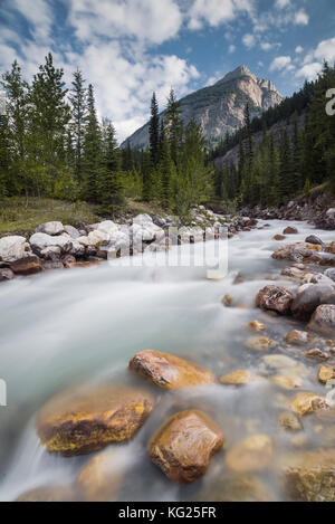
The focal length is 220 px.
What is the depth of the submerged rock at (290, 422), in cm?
241.0
